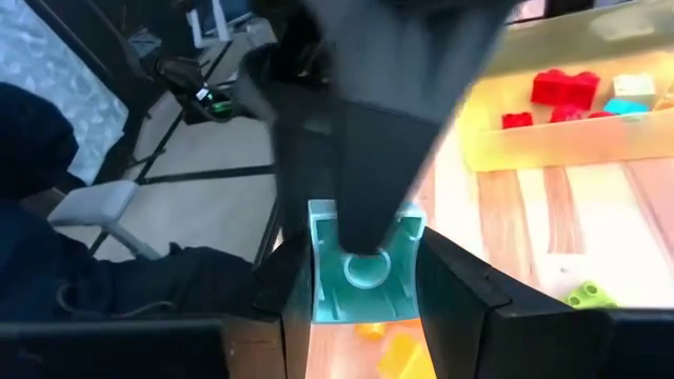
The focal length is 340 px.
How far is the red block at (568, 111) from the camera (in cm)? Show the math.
Physical span ≈ 3.2 cm
Opposite edges: (552, 114), (581, 110)
Span in pixels = √((581 - 552)² + (114 - 110)²) = 29 px
Distance = focal length · physical span / span in pixels = 340 · 3.2 / 29 = 37.5 cm
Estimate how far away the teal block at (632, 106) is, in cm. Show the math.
Physical span ≈ 4.5 cm
Opposite edges: (605, 106), (648, 106)
Span in pixels = 648 - 605 = 43 px
Distance = focal length · physical span / span in pixels = 340 · 4.5 / 43 = 35.6 cm
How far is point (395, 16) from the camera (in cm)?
8.1
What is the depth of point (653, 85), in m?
0.35
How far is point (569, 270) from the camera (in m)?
0.29
